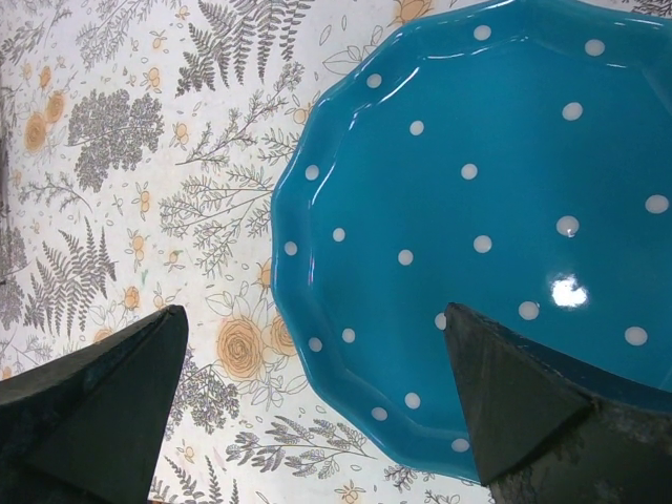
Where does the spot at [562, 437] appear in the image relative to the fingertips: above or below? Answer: Below.
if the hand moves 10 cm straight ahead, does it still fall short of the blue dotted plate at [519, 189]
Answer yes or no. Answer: No.
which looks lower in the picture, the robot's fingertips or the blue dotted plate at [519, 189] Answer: The robot's fingertips.
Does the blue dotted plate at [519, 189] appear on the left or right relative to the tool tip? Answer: right
